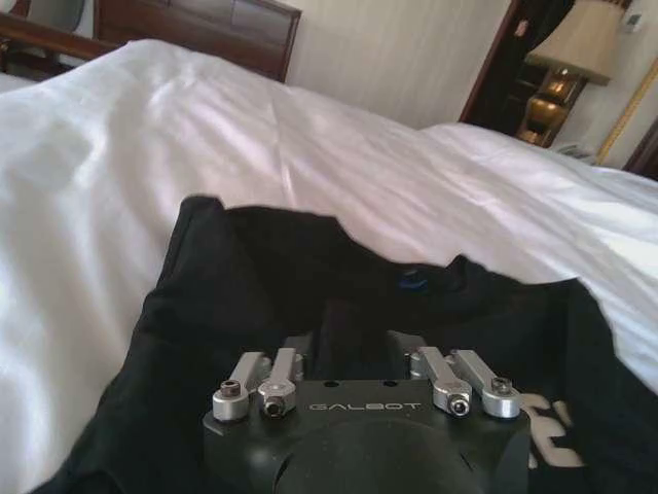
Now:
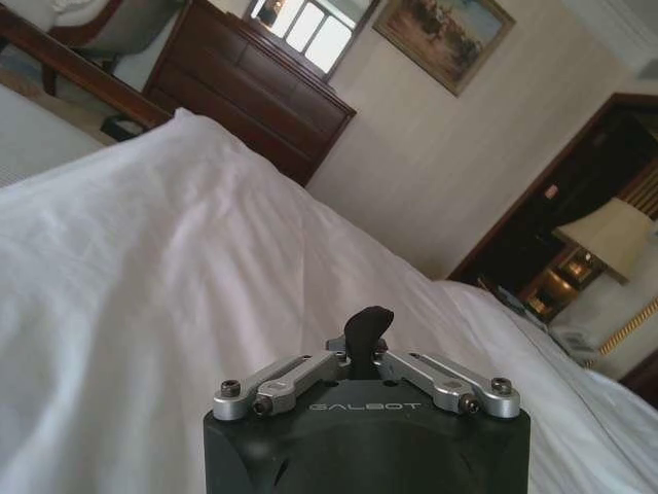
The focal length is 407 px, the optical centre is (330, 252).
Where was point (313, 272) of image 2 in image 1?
[282, 112]
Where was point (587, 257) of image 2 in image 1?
[564, 72]
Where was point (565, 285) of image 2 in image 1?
[551, 106]
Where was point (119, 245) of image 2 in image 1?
[107, 100]
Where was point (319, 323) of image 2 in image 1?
[293, 133]
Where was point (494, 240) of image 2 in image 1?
[478, 98]
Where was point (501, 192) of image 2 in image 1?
[471, 48]
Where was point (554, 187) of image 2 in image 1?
[523, 23]
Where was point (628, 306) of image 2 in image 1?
[616, 103]
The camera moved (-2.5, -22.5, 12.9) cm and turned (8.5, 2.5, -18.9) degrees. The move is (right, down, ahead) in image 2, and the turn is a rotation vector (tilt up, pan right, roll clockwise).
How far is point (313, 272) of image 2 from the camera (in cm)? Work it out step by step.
Same point in image 1: (282, 112)
Lens distortion: small
Corrected for the turn = (282, 112) rotated by (-8.5, -2.5, 18.9) degrees = (303, 165)
Parallax in y = 165 − 272 = -107 px
Pixels from centre = 165 − 252 = -87 px
Depth = (focal length × move down − pixels from centre × move ahead) / parallax = (407 × (-22.5) − (-87) × 12.9) / (-107) = (-9157.5 − (-1122.3)) / (-107) = -8035.2 / (-107) = 75.1 cm
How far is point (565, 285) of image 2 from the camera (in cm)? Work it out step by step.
Same point in image 1: (551, 106)
Lens distortion: small
Corrected for the turn = (551, 106) rotated by (-8.5, -2.5, 18.9) degrees = (547, 244)
Parallax in y = 244 − 285 = -41 px
Pixels from centre = 244 − 252 = -8 px
Depth = (focal length × move down − pixels from centre × move ahead) / parallax = (407 × (-22.5) − (-8) × 12.9) / (-41) = (-9157.5 − (-103.2)) / (-41) = -9054.3 / (-41) = 220.8 cm
